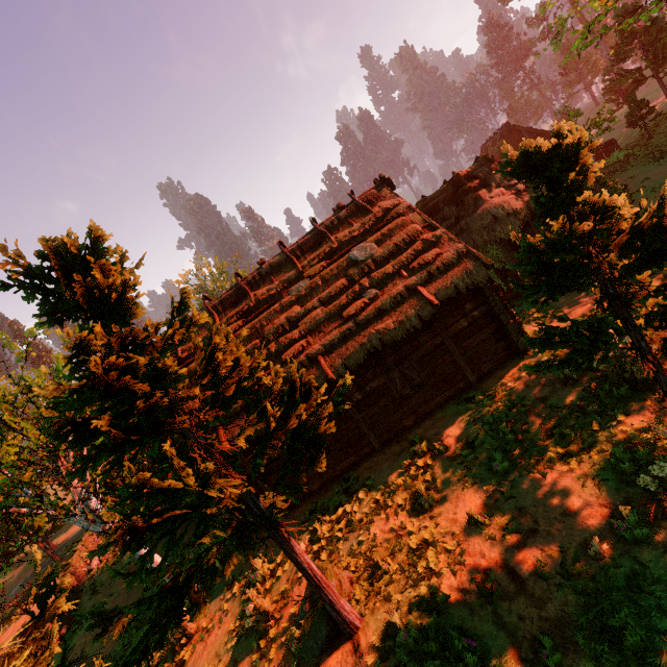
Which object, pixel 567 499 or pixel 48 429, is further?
pixel 567 499

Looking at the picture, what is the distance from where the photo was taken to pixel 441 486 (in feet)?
28.5

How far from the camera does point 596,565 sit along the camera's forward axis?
5.31m

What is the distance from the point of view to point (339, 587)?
686cm

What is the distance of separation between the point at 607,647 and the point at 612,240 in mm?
6054

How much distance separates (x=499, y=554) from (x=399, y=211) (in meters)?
11.0

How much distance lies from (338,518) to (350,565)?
183 cm

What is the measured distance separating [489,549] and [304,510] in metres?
6.47

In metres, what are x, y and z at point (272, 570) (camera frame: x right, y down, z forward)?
(-1.75, 6.79, 9.55)

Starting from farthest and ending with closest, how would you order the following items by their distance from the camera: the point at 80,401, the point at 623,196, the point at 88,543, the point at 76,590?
the point at 88,543 > the point at 76,590 > the point at 623,196 > the point at 80,401

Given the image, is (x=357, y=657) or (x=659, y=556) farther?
(x=357, y=657)

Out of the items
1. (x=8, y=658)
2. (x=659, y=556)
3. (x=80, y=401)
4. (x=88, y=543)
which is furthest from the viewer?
(x=88, y=543)

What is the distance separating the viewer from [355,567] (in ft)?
24.9

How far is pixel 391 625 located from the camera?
578 cm

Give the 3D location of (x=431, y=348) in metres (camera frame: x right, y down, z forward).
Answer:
(3.34, 0.51, 11.32)

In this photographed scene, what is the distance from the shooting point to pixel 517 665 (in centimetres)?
477

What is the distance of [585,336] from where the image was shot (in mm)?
5668

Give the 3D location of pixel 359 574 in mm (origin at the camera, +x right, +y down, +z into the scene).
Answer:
(567, 5358, 7406)

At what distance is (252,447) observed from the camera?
1138 cm

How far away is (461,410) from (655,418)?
15.5 ft

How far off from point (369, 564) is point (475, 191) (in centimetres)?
1537

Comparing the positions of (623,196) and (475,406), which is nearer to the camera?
(623,196)

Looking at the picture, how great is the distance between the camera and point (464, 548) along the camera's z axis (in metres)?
6.79
